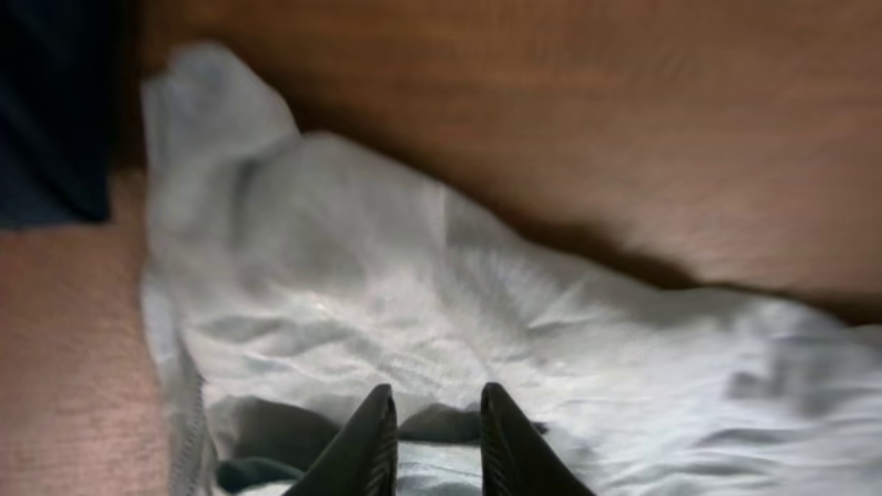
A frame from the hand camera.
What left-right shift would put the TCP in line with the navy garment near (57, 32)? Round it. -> 3 inches left
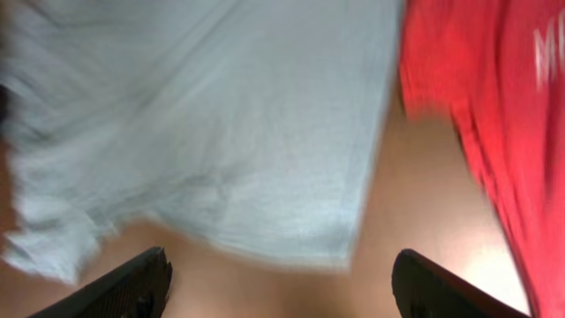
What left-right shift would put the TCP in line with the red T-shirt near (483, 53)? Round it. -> 10 inches right
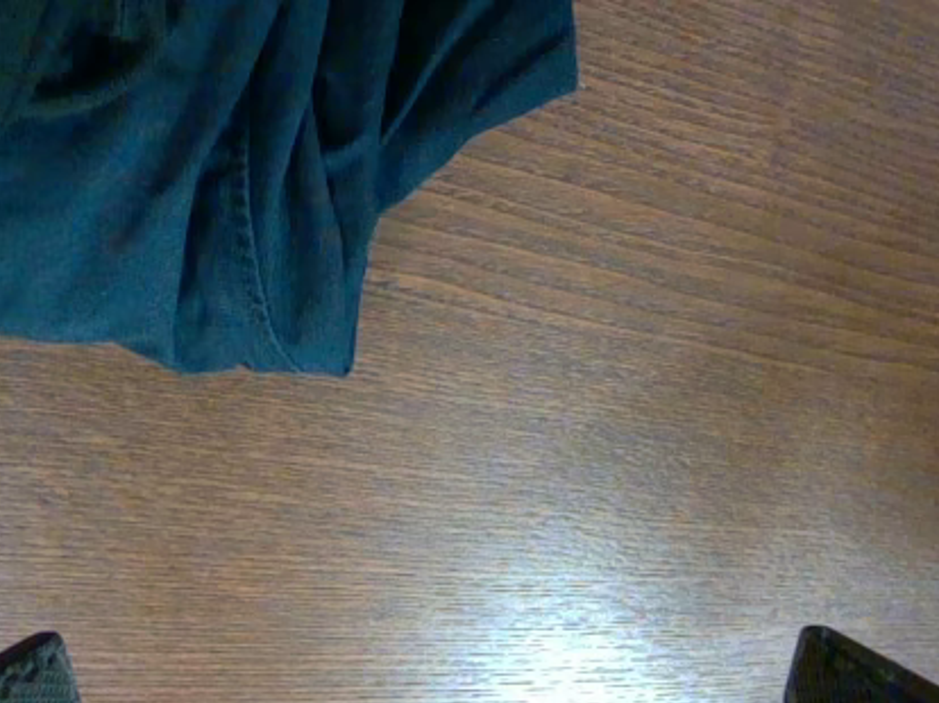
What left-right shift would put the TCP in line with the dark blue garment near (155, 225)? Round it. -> 2 inches left
